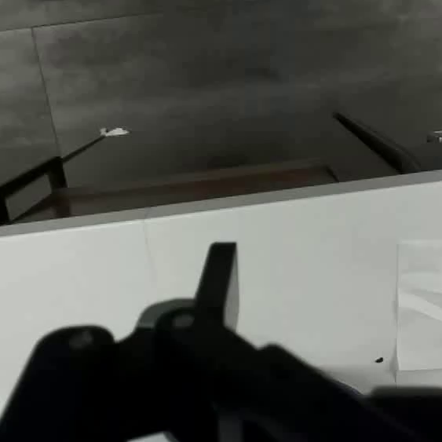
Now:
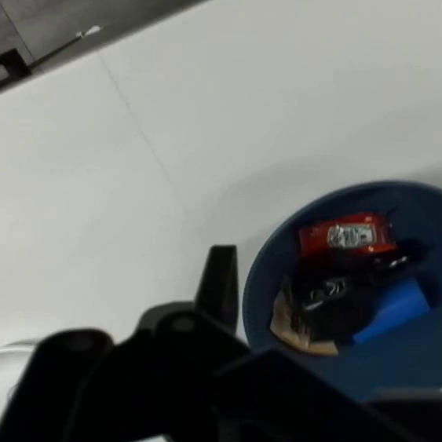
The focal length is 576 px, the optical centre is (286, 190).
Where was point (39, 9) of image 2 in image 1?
[76, 100]
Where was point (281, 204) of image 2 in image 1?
hidden
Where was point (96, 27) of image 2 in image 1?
[120, 130]
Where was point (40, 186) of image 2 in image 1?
[63, 301]
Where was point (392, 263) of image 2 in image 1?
hidden
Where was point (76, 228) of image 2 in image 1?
hidden
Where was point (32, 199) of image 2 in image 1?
[53, 309]
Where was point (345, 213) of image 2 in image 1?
hidden
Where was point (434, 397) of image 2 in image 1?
on the gripper
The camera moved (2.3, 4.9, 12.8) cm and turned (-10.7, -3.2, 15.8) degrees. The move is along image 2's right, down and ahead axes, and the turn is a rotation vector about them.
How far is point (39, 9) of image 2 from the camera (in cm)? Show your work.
In image 1: (76, 100)
Lens distortion: small
Corrected for the turn = (76, 100) rotated by (10.7, 3.2, -15.8) degrees = (73, 48)
Disparity in y = 48 − 9 = 39 px
Pixels from centre = 48 − 190 = -142 px
Depth = (focal length × move down − pixels from centre × move ahead) ÷ disparity = (576 × 4.9 − (-142) × 12.8) ÷ 39 = (2822.4 − (-1817.6)) ÷ 39 = 4640 ÷ 39 = 119.0 cm
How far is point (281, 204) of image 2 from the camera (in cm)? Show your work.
In image 1: hidden, so can't triangulate
Estimated depth ≈ 40.8 cm
